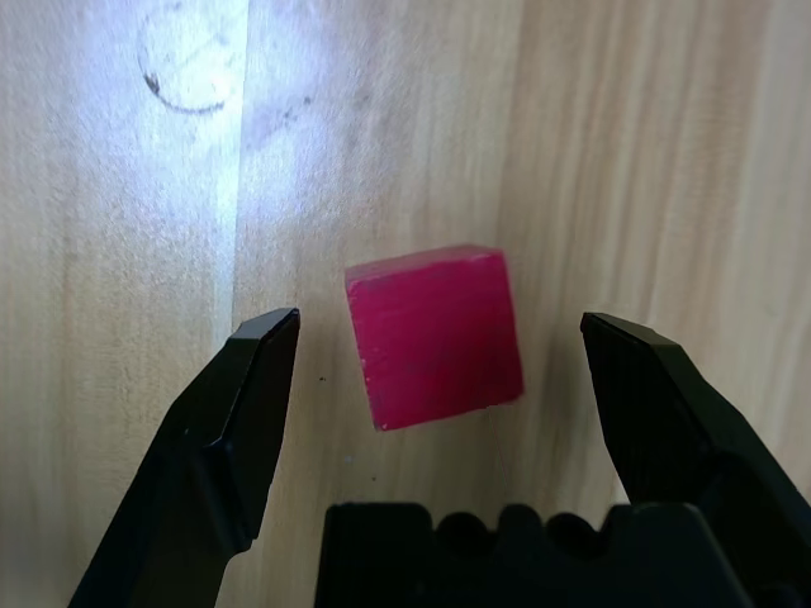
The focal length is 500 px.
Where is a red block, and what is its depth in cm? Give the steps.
Location: (437, 335)
Opposite edges: (357, 351), (515, 319)
Size in the image = √((515 - 357)² + (351 - 319)²) = 161 px
Physical size ≈ 4.0 cm
Depth = focal length · physical size / size in the image = 500 · 4.0 / 161 = 12.4 cm
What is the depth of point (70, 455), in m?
0.157
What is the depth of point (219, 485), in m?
0.082
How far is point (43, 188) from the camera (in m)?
0.144
